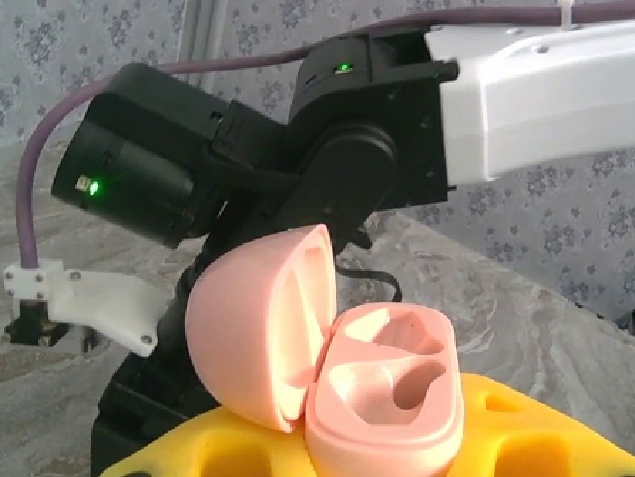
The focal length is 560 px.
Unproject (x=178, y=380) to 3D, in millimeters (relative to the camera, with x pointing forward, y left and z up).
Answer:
(283, 67, -69)

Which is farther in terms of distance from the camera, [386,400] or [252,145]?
[252,145]

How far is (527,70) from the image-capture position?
20.5cm

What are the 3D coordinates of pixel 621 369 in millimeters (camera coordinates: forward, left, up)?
(606, -342, -149)

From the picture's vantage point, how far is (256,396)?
2.73 inches

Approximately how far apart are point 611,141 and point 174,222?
191 millimetres

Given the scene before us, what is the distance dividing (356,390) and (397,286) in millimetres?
542

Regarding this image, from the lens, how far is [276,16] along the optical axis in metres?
0.78

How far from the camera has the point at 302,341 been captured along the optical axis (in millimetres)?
76

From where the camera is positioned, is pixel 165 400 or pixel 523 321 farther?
pixel 523 321

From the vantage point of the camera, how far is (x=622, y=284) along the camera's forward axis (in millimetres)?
717

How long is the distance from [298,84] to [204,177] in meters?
0.06

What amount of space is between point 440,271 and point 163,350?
0.43 metres

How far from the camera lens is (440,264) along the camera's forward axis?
673mm

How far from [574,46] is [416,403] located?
0.599 ft

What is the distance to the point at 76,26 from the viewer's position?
2.143 feet

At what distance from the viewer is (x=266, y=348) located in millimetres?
67

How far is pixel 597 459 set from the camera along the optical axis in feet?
0.21

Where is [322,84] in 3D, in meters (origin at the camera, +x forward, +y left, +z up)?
(0.217, -0.002, 0.060)

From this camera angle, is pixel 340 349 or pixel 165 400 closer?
pixel 340 349

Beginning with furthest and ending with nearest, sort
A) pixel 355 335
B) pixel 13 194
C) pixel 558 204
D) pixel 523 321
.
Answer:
pixel 558 204 > pixel 523 321 > pixel 13 194 > pixel 355 335

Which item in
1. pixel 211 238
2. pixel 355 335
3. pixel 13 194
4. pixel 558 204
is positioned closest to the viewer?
pixel 355 335

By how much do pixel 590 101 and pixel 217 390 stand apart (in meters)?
0.20
